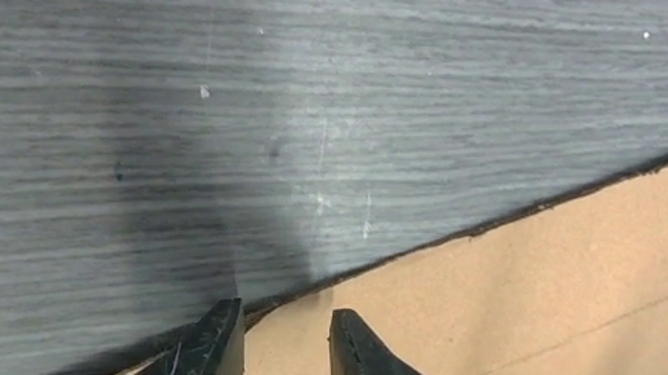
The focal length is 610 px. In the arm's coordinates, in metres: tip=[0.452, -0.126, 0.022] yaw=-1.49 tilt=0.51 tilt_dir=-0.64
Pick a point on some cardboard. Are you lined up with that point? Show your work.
Cardboard: at (637, 290)
Spot straight below the gripper: (271, 292)
Offset right in the image: about 0.133 m
Offset up in the image: about -0.029 m
Image right, in the arm's axes = (cos(yaw), sin(yaw)) = (cos(-1.49), sin(-1.49)) = (0.081, -0.997)
Image up, in the arm's axes = (-sin(yaw), cos(yaw)) = (0.997, 0.081)
Move = offset right * image right + offset up * image up = 0.133 * (0.081, -0.997) + (-0.029) * (0.997, 0.081) = (-0.018, -0.135) m
New position = tip + move = (0.452, -0.126) + (-0.018, -0.135) = (0.434, -0.261) m
Distance to move = sqrt((-0.018)^2 + (-0.135)^2) = 0.136 m
Lined up (within 0.02 m)? 0.136 >= 0.02, so no
